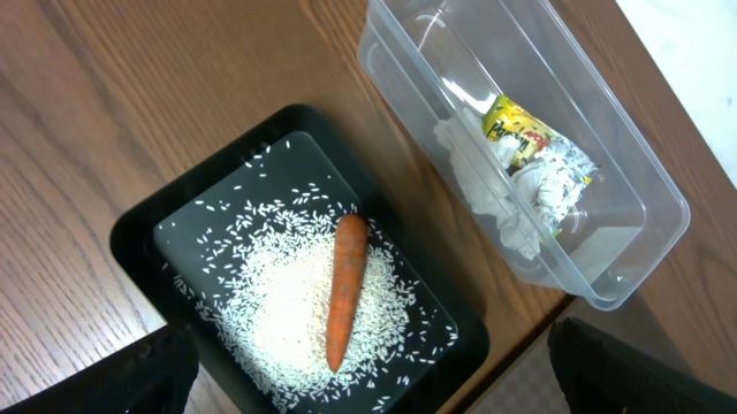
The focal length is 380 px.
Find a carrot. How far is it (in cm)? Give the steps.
Pixel: (351, 234)
Edge pixels: (340, 365), (353, 215)
Size in the image = √((353 − 340)² + (365 − 215)²) = 151 px
Physical size ≈ 12.6 cm
Distance from the camera = focal length × physical size / size in the image = 380 × 12.6 / 151 = 31.7 cm
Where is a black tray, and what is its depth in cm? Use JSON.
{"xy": [297, 124], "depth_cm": 33.4}
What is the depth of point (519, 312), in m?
0.37
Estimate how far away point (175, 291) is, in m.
0.30
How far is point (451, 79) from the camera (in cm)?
38.3
